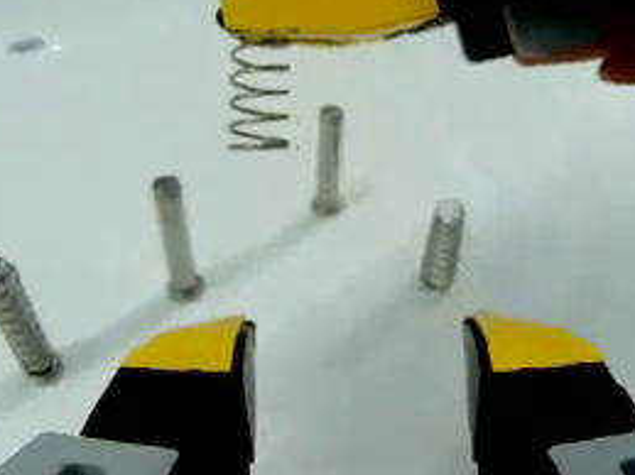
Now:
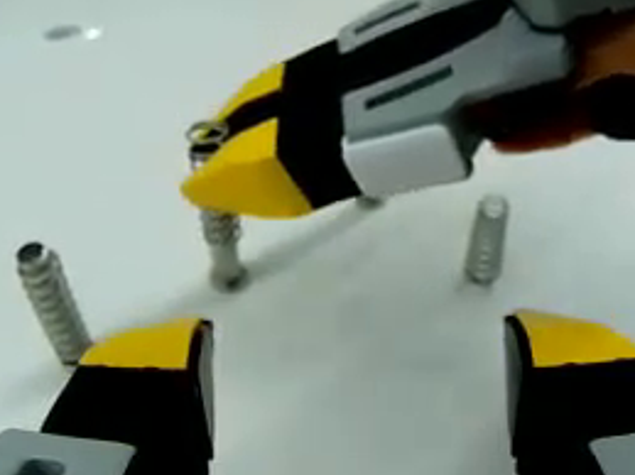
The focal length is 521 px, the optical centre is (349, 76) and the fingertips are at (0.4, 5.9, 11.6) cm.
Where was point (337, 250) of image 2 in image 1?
[292, 258]
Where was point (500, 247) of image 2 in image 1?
[456, 252]
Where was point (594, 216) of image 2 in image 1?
[553, 218]
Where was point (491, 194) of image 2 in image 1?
[447, 200]
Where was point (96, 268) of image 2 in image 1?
[57, 279]
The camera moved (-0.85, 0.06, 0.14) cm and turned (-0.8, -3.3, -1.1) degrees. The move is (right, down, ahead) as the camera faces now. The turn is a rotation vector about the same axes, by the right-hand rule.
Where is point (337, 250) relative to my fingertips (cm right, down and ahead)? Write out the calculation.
Match in image 1: (292, 258)
Lens distortion: too large to triangulate
Depth by eye ~ 23.2 cm
Right of the camera ~ -0.6 cm
Down from the camera ~ 8.1 cm
From the fingertips = (right, down, depth) - fingertips = (-0.6, 8.1, 23.2) - (0.4, 5.9, 11.6) = (-1.0, 2.2, 11.6) cm
Between the fingers? no
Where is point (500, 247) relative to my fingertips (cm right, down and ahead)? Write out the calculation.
Match in image 1: (456, 252)
Lens distortion: too large to triangulate
Depth by eye ~ 22.6 cm
Right of the camera ~ 7.0 cm
Down from the camera ~ 7.9 cm
From the fingertips = (right, down, depth) - fingertips = (7.0, 7.9, 22.6) - (0.4, 5.9, 11.6) = (6.6, 2.0, 11.0) cm
Between the fingers? no
